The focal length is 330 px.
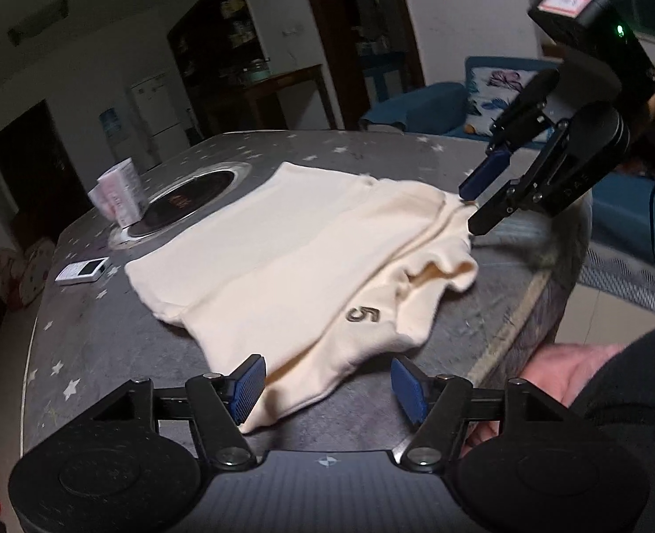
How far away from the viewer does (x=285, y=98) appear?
9.503 feet

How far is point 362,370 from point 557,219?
0.736 ft

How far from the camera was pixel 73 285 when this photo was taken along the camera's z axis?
0.42 metres

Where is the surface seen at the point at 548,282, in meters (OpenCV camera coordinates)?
(0.157, 0.009, 0.195)

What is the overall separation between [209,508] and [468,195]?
0.28 m

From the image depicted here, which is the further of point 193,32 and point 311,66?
point 193,32

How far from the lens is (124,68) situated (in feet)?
11.03

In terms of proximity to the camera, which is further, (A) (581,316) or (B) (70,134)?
(B) (70,134)

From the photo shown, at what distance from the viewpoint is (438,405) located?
3.19 inches

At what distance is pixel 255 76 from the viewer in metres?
2.58

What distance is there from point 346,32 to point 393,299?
2782 millimetres

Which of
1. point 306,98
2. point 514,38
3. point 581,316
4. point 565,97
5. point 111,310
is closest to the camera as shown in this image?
point 565,97

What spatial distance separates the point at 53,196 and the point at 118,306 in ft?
15.44

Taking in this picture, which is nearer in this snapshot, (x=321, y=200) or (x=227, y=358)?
(x=227, y=358)

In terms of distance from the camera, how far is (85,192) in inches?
142.24

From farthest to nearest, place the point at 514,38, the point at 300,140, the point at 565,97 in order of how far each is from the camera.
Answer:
the point at 514,38, the point at 300,140, the point at 565,97

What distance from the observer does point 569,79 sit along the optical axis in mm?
160

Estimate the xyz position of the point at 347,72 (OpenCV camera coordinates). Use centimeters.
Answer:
(15.8, -159.8, 235.7)

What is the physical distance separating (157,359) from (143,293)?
102 millimetres

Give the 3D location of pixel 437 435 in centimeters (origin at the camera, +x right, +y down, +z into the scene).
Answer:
(2.5, 3.8, 6.5)

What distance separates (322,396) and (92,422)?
5.13 inches

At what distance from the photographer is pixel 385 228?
281 millimetres

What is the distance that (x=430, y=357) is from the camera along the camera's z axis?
0.584ft
